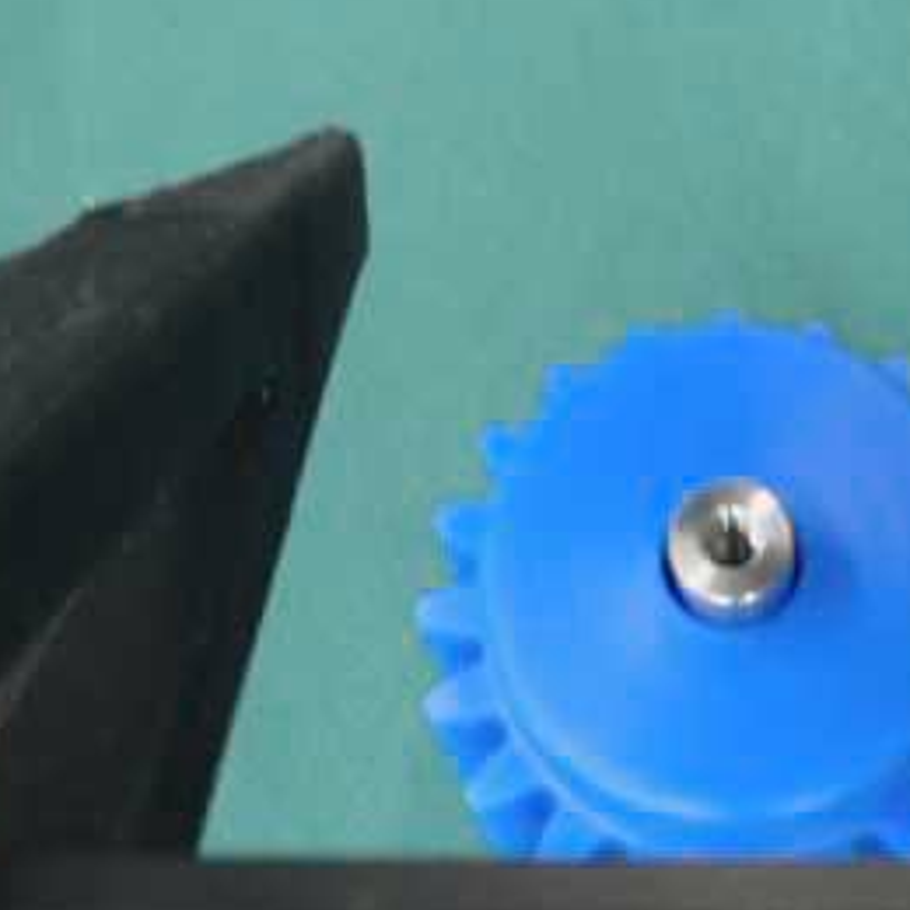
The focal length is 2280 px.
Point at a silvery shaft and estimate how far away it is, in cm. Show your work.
Position in the image: (736, 554)
Endpoints: (729, 481), (729, 621)
Size in the image = 621 - 481 = 140 px
Actual size ≈ 1.3 cm
Distance from the camera = focal length · actual size / size in the image = 2280 · 1.3 / 140 = 21.2 cm
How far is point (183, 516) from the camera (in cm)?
12.9
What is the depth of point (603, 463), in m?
0.226
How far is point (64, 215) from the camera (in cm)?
28.8
